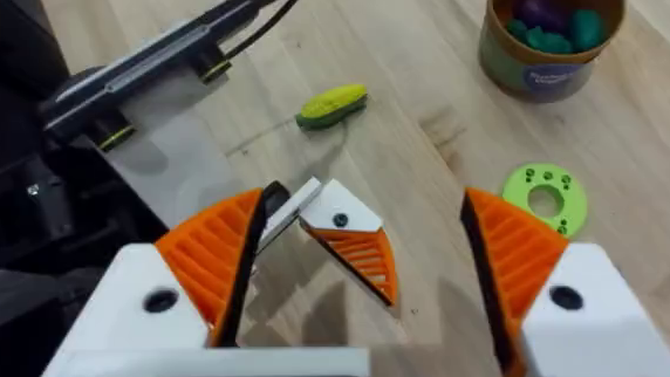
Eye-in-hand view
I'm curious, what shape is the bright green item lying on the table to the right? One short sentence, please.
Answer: It is a flat round ring with a hole in the middle.
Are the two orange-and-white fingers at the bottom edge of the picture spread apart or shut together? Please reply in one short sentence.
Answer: The gripper is open, with its two fingers spread apart.
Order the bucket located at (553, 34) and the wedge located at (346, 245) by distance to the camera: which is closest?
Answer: The wedge
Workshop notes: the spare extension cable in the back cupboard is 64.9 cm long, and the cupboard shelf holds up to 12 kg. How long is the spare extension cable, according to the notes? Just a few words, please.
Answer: 64.9 cm
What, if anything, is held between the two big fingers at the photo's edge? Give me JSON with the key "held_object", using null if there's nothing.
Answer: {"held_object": null}
